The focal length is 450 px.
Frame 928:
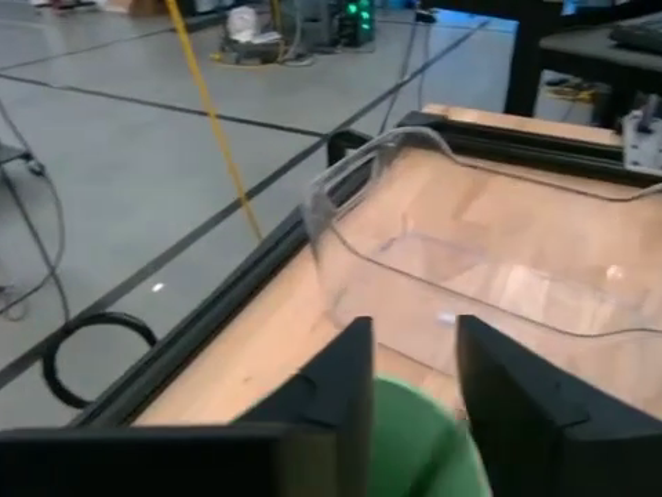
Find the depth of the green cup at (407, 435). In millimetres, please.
160 mm

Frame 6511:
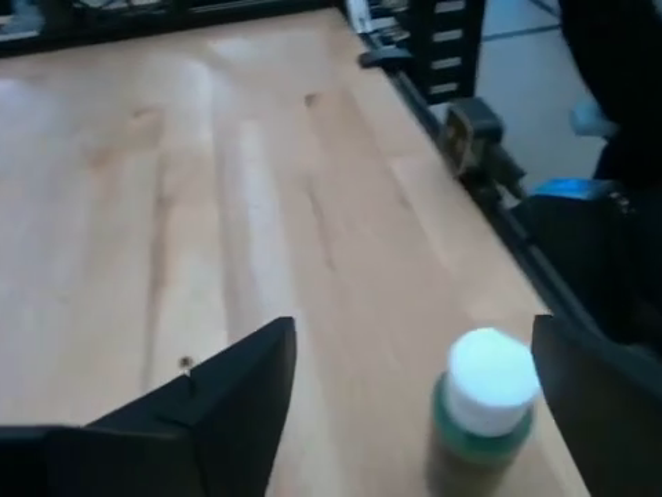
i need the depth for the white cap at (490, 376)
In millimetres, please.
123 mm

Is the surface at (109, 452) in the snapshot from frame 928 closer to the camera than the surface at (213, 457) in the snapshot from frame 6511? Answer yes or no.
yes

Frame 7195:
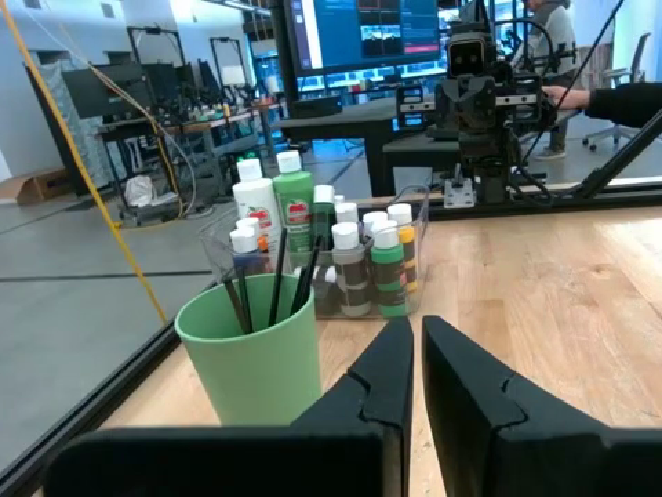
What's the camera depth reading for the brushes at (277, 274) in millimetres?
313 mm

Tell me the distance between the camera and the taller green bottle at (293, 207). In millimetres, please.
542 mm

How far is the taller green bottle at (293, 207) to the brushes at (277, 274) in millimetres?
239 mm

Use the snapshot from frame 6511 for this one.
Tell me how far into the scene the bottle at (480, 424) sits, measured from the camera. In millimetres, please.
125 mm

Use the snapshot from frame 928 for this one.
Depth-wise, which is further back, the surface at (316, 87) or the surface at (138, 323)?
the surface at (316, 87)

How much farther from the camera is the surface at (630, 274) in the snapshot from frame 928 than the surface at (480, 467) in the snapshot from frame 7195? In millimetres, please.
311 mm

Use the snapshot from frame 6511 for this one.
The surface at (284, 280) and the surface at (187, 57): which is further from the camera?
the surface at (187, 57)

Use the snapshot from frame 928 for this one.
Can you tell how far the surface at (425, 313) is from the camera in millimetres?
346 mm

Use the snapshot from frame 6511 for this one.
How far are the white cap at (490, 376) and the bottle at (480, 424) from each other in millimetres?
15 mm

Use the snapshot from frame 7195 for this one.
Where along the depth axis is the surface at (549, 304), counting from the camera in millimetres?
442 mm

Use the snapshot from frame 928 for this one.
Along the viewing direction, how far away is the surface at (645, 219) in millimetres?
440 mm

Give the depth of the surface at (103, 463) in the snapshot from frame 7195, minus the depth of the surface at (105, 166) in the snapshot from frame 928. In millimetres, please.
-2565 mm

